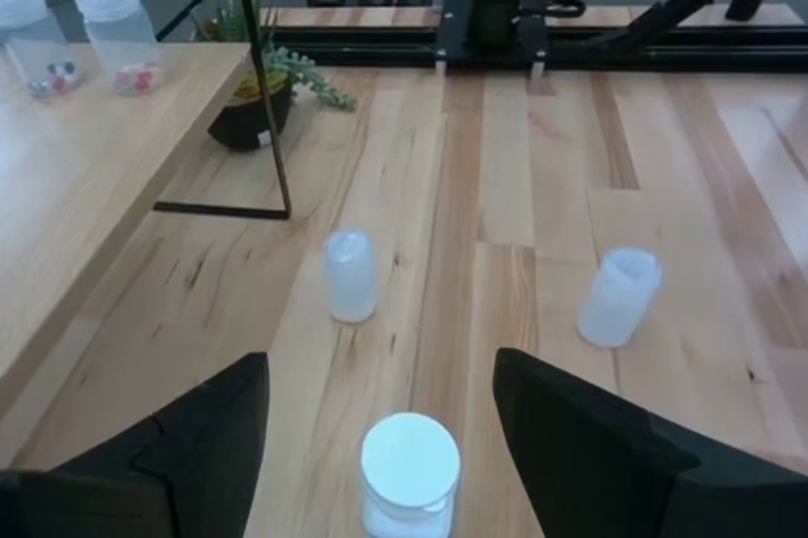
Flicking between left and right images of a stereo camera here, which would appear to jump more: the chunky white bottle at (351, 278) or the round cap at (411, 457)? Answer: the round cap
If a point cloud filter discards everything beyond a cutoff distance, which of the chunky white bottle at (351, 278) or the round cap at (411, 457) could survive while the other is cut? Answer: the round cap
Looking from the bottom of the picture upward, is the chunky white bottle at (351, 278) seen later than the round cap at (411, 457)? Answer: yes
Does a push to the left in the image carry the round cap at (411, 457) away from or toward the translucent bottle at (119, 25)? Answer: toward
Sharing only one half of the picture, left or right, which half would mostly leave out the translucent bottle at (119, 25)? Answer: right
